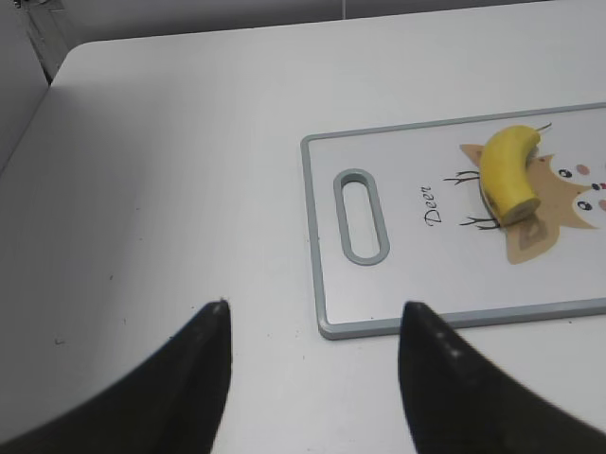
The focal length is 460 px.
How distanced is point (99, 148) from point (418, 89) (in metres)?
0.348

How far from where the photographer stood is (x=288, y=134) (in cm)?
48.5

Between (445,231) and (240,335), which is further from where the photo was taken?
(445,231)

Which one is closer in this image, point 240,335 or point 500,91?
point 240,335

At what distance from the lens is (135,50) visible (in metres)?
0.609

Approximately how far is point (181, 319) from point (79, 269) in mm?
109

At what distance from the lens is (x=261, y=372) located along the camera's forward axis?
12.98 inches

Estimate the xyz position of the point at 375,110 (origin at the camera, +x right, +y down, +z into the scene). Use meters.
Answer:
(0.077, -0.108, 0.499)

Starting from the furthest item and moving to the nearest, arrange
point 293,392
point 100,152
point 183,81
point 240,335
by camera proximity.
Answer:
point 183,81 → point 100,152 → point 240,335 → point 293,392

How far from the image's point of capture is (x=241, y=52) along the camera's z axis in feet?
1.932

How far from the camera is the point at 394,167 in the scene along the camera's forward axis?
0.438 metres

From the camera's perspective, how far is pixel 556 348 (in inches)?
12.81

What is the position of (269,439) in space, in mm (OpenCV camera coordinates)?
(-22, 147, 302)

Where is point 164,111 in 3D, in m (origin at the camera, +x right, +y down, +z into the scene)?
(-0.157, -0.113, 0.526)

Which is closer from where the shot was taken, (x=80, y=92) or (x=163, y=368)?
(x=163, y=368)

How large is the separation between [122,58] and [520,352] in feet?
1.819

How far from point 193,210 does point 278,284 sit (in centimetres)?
11.5

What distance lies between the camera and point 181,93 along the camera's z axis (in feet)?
1.786

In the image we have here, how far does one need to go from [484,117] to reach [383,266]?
8.22 inches

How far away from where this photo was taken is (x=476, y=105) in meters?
0.491

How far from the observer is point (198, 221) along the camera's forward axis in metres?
0.420

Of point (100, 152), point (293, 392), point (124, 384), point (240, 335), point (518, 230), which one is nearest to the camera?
point (124, 384)

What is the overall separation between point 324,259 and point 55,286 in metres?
0.224
